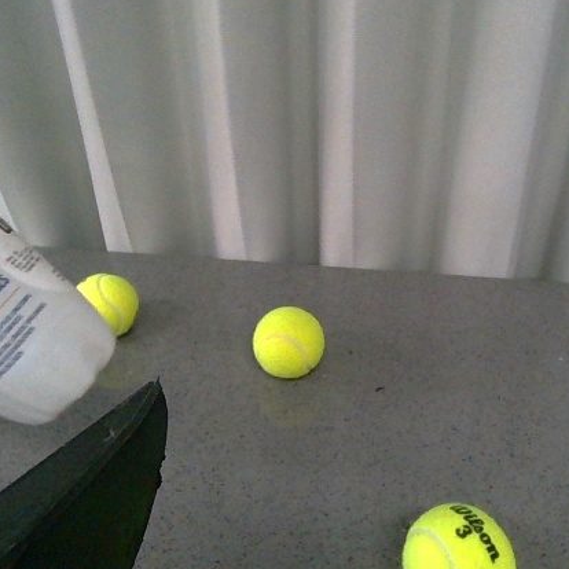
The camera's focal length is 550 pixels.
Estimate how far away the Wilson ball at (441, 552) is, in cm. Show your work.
Actual span ≈ 6.5 cm
Endpoints: (402, 552), (514, 552)
Span in the image = 514 − 402 = 112 px
Distance = focal length × actual span ÷ span in the image = 550 × 6.5 ÷ 112 = 31.9 cm
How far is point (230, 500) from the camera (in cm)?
40.5
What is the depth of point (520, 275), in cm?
72.1
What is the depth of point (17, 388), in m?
0.328
